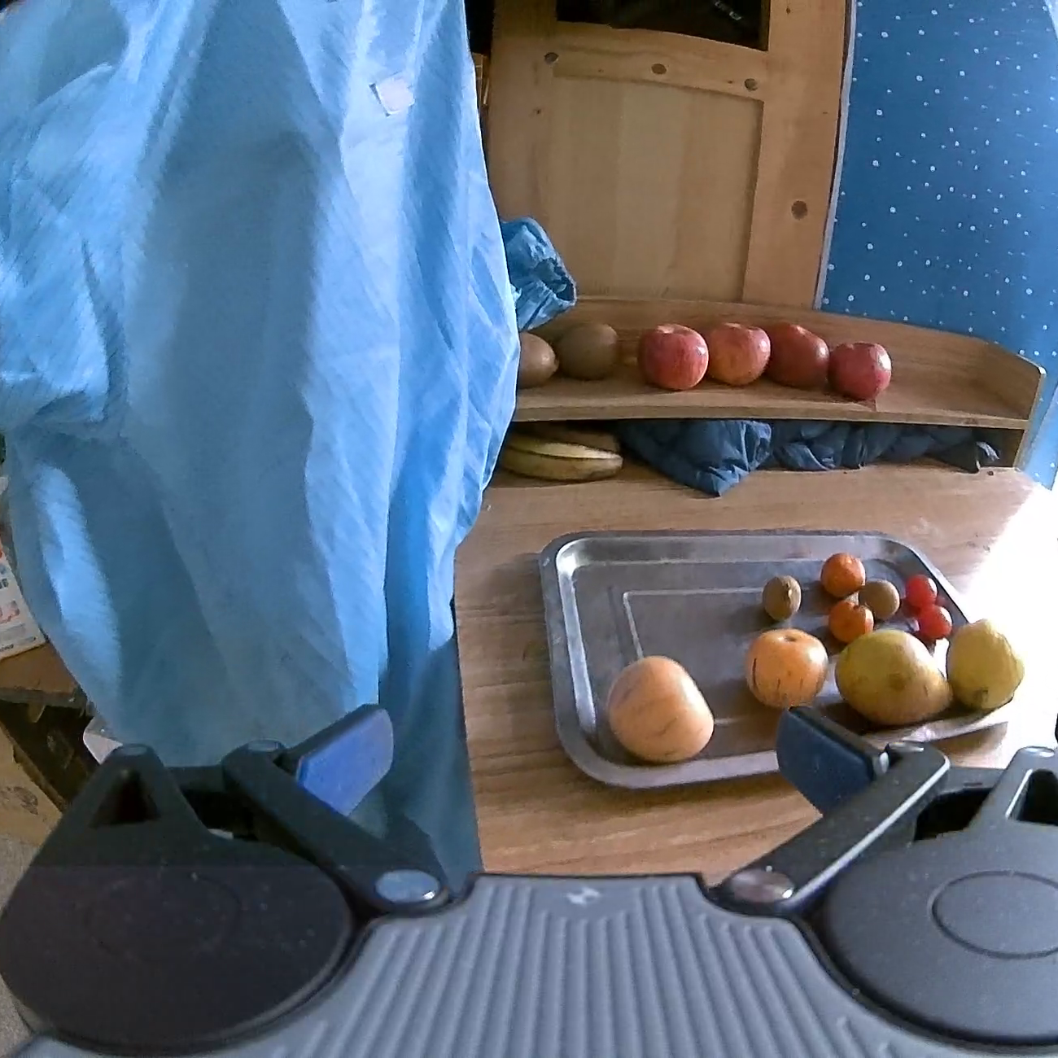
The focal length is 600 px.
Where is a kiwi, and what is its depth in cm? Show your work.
Location: (589, 347)
Endpoints: (556, 351), (618, 351)
Apparent size = 618 - 556 = 62 px
Physical size ~ 5.5 cm
Distance from the camera = focal length * physical size / apparent size = 600 * 5.5 / 62 = 53.2 cm
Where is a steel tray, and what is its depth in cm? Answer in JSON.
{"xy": [621, 596], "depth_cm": 38.5}
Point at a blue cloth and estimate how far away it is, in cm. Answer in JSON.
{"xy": [219, 288], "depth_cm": 19.8}
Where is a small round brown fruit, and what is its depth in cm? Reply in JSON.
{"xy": [784, 589], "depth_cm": 36.5}
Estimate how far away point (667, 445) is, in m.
0.523
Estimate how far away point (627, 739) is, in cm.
26.4
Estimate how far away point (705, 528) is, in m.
0.463
